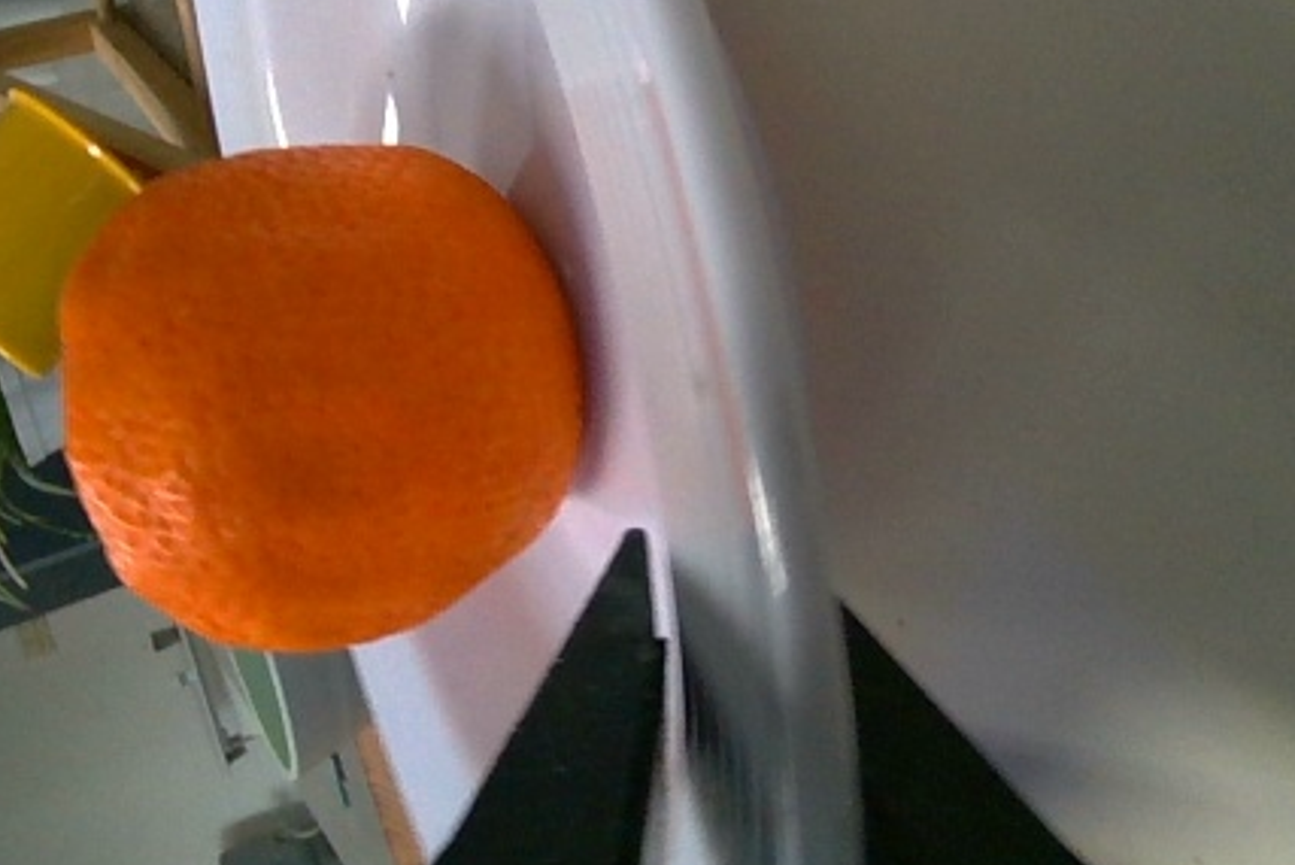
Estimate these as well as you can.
Planning a pinch grasp on the orange: how wide is it?
6.3 cm

